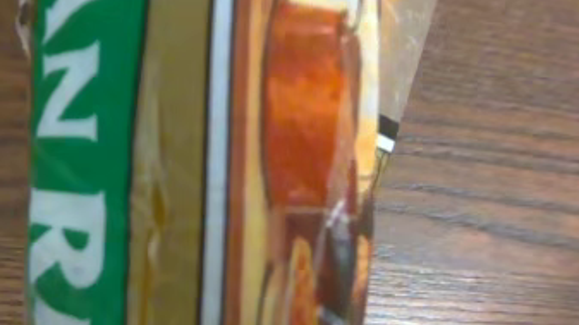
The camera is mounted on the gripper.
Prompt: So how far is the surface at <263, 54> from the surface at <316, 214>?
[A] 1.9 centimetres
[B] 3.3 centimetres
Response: [A]

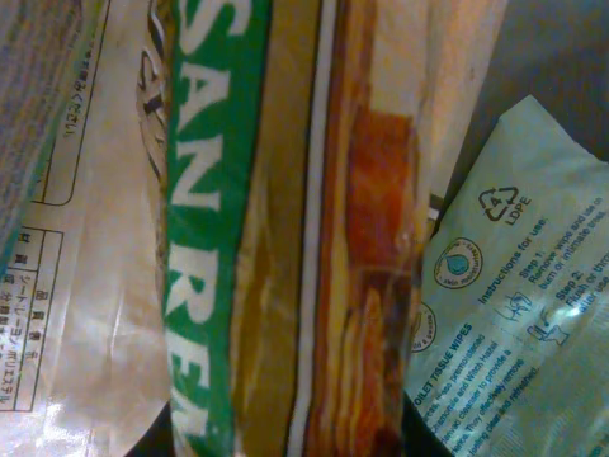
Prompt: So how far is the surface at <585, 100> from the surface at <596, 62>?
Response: 1.3 centimetres

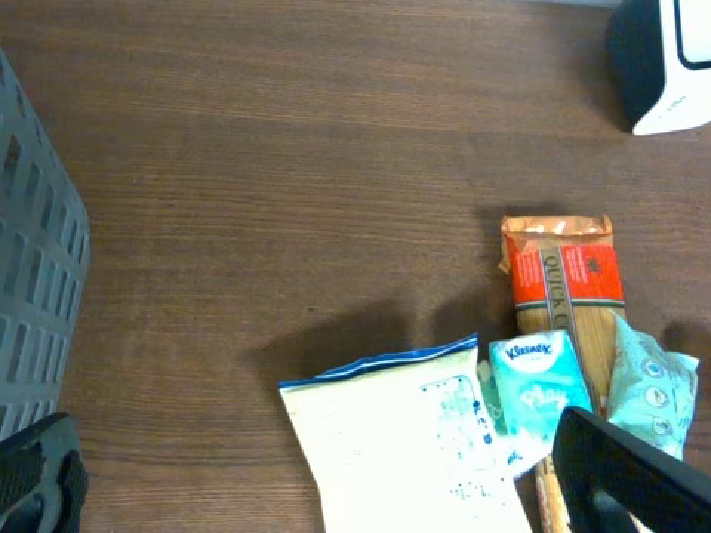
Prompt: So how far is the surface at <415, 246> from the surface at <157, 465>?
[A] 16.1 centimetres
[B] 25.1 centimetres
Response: [B]

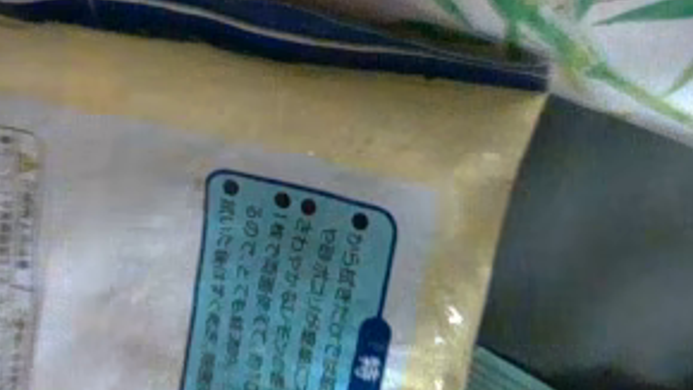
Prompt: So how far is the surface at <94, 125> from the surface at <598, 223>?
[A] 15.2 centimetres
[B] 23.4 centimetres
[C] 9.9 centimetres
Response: [C]

